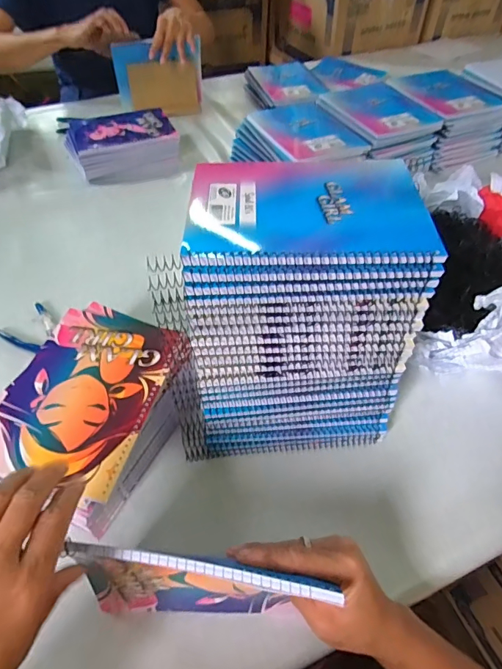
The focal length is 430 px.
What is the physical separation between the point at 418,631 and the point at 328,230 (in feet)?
1.011

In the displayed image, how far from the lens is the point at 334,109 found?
818mm

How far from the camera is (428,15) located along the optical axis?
1.360 metres

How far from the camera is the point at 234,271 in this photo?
0.326m

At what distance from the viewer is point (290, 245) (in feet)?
1.069

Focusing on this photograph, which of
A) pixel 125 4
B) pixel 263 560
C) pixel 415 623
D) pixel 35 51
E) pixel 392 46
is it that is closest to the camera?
pixel 263 560

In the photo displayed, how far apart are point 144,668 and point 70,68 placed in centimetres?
132.8

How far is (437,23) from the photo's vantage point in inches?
54.65

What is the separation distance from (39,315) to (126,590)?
0.402 m

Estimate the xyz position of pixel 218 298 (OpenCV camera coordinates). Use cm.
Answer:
(-2.6, -2.8, 34.0)

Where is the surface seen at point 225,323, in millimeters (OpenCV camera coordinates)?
(-21, -9, 359)

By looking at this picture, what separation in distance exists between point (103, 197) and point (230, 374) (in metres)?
0.605

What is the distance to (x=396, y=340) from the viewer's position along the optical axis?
37.7cm

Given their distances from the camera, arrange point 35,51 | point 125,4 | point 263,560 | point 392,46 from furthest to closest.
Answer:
1. point 392,46
2. point 125,4
3. point 35,51
4. point 263,560

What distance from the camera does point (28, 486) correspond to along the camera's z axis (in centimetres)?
26.6

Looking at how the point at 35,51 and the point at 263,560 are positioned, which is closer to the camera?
the point at 263,560

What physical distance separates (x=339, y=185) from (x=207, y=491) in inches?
13.33

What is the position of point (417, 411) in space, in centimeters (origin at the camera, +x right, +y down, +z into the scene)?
(19.5, 9.1, 50.8)

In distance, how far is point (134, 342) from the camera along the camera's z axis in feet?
1.572

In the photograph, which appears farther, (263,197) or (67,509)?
(263,197)

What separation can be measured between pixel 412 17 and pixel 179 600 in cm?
164.7

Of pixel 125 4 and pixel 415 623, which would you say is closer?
pixel 415 623

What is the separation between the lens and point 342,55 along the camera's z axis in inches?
51.10
